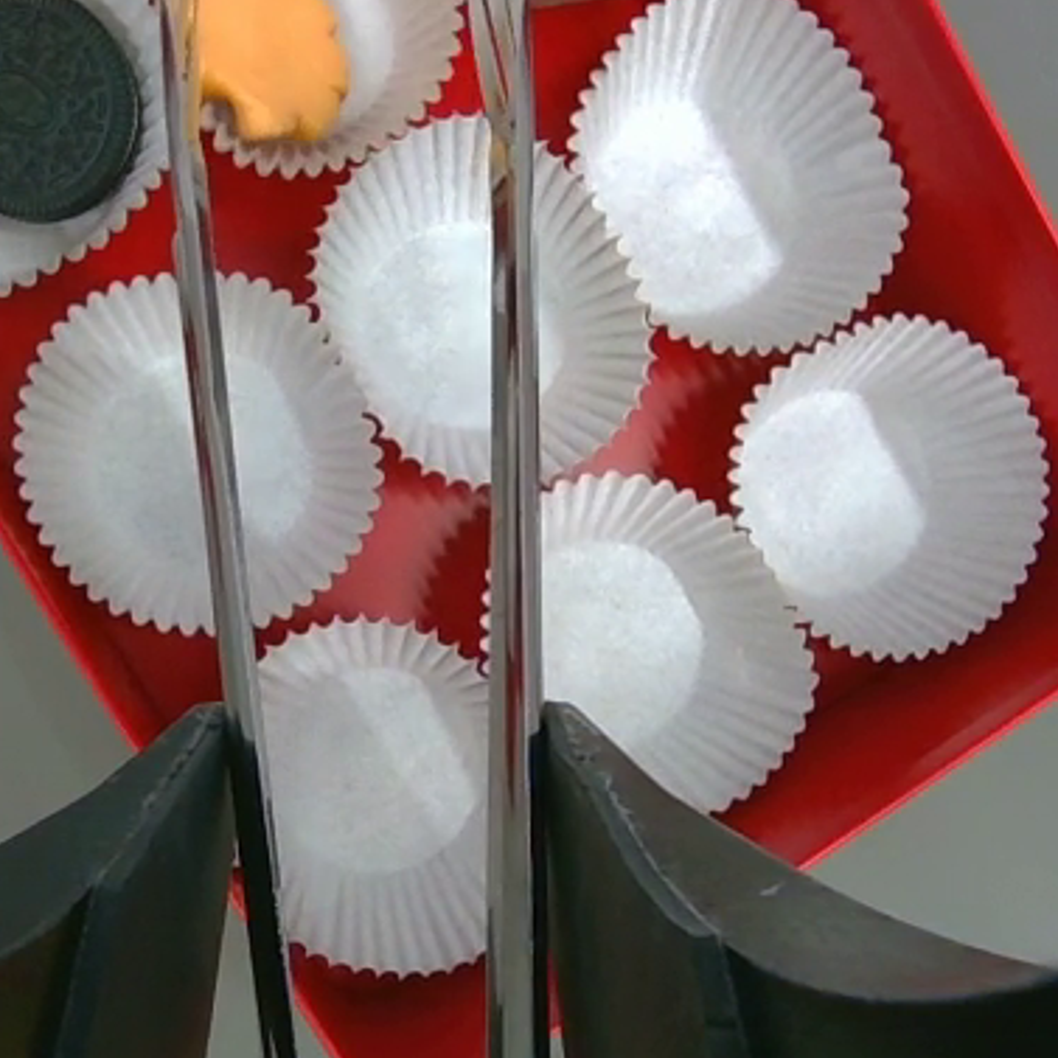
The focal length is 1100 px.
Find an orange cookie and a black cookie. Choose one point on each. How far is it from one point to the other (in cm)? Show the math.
Orange cookie: pixel (273, 43), depth ≈ 23.2 cm
Black cookie: pixel (32, 102), depth ≈ 22.5 cm
Gap in the image plane ≈ 5.2 cm
Depth gap = 23.2 − 22.5 = 0.7 cm
Total distance = √(gap in the image plane² + depth gap²) = √(5.2² + 0.7²) = 5.2 cm
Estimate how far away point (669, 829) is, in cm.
10.0
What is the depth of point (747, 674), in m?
0.25
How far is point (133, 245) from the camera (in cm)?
23.9
